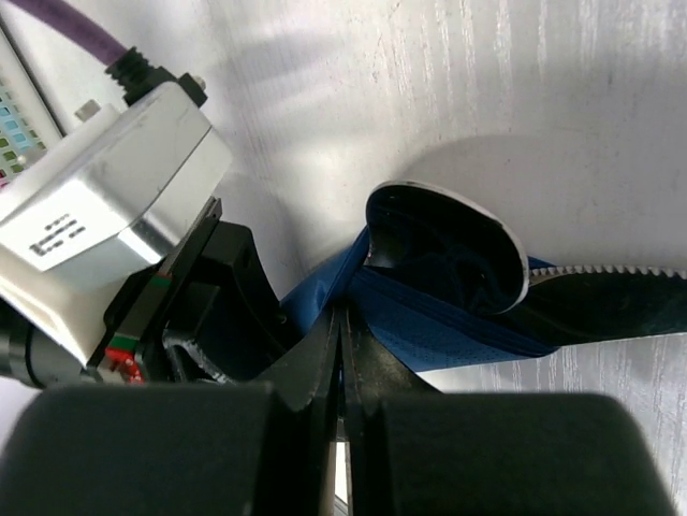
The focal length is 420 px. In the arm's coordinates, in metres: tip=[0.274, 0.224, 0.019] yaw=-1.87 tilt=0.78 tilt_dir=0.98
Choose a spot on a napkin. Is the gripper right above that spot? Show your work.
Napkin: pixel (462, 327)
Where the gripper would land: (341, 303)
Offset right in the image ≈ 0.041 m
Offset up in the image ≈ 0.012 m (as if seen from straight overhead; perspective puts the point's pixel below the landing spot)
Image right, in the arm's axes = (cos(yaw), sin(yaw)) = (cos(-1.87), sin(-1.87)) = (-0.295, -0.956)
Image up, in the arm's axes = (-sin(yaw), cos(yaw)) = (0.956, -0.295)
Move = offset right * image right + offset up * image up = 0.041 * (-0.295, -0.956) + 0.012 * (0.956, -0.295) = (-0.001, -0.043) m
New position = tip + move = (0.274, 0.224) + (-0.001, -0.043) = (0.273, 0.181) m
Length of the move = sqrt((-0.001)^2 + (-0.043)^2) = 0.043 m
Lined up (within 0.02 m)? 0.043 >= 0.02, so no
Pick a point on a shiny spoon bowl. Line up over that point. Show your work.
Shiny spoon bowl: pixel (450, 253)
Where the gripper would land: (341, 303)
Offset right in the image ≈ 0.032 m
Offset up in the image ≈ 0.034 m
Image right, in the arm's axes = (cos(yaw), sin(yaw)) = (cos(-1.87), sin(-1.87)) = (-0.295, -0.956)
Image up, in the arm's axes = (-sin(yaw), cos(yaw)) = (0.956, -0.295)
Move = offset right * image right + offset up * image up = 0.032 * (-0.295, -0.956) + 0.034 * (0.956, -0.295) = (0.023, -0.041) m
New position = tip + move = (0.274, 0.224) + (0.023, -0.041) = (0.297, 0.183) m
Length of the move = sqrt(0.023^2 + (-0.041)^2) = 0.047 m
Lined up already (within 0.02 m)? 0.047 >= 0.02, so no
